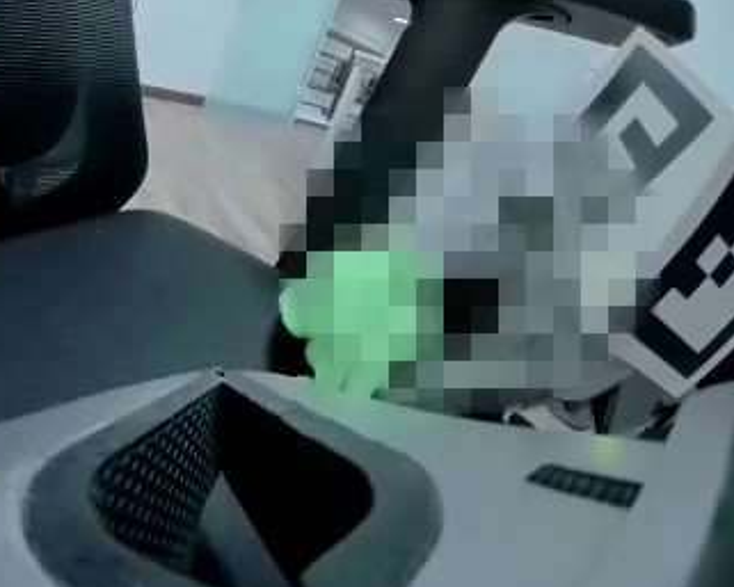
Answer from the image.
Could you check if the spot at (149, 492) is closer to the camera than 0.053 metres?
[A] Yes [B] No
[B] No
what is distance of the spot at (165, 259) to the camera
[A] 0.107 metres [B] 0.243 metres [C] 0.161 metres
[B] 0.243 metres
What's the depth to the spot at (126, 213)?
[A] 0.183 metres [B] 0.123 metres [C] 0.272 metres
[C] 0.272 metres
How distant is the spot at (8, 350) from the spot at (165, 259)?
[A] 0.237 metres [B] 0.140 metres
[B] 0.140 metres
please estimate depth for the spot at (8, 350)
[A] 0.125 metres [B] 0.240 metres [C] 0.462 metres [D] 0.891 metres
[A] 0.125 metres
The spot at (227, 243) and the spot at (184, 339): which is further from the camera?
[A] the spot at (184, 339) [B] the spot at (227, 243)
[B] the spot at (227, 243)
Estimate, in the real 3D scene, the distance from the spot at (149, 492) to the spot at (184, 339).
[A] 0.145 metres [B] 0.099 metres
[A] 0.145 metres
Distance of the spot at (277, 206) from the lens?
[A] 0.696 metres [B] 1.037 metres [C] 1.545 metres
[C] 1.545 metres
